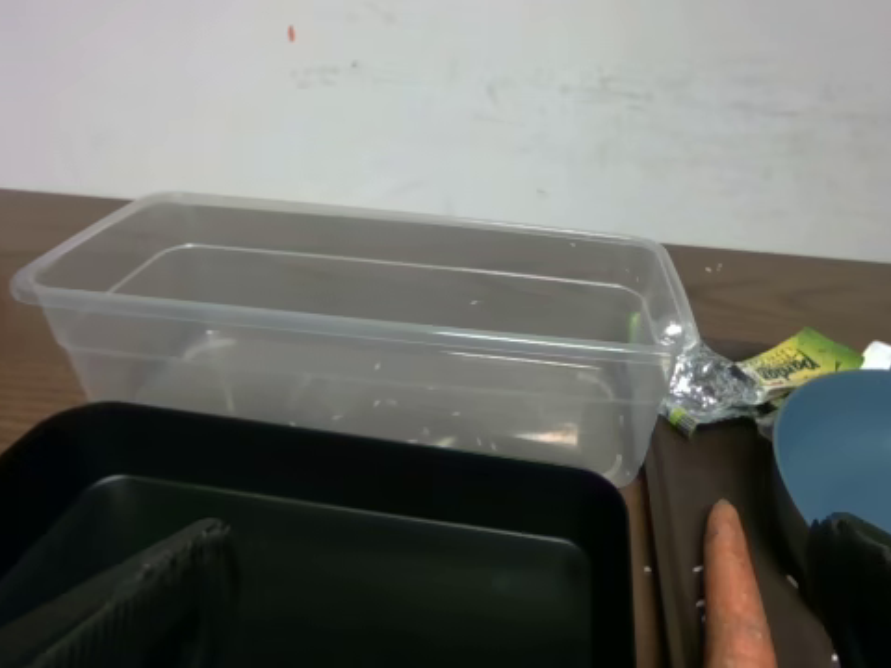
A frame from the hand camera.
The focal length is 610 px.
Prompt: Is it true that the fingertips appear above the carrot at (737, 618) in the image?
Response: Yes.

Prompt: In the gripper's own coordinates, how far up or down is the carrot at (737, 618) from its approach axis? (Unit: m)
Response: Down by 0.14 m.

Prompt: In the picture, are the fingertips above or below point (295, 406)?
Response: Below.

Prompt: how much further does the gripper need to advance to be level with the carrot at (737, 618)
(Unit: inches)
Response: 4 in.

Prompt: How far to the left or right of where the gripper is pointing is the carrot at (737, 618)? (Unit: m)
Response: Right by 0.09 m.

